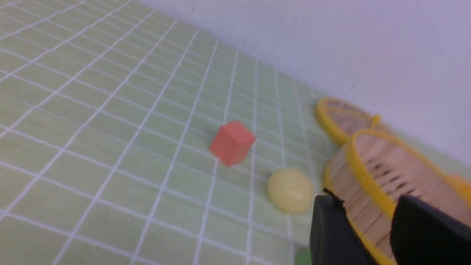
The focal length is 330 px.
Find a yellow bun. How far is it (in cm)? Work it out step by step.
Pixel: (290, 188)
Opposite edges: (281, 209), (299, 171)
Size in pixels = sqrt((299 - 281)**2 + (209 - 171)**2) = 42 px
Physical size ~ 5.0 cm
Distance = focal length * physical size / size in pixels = 330 * 5.0 / 42 = 39.3 cm
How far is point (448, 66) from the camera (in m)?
0.724
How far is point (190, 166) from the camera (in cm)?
36.4
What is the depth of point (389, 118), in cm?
80.7
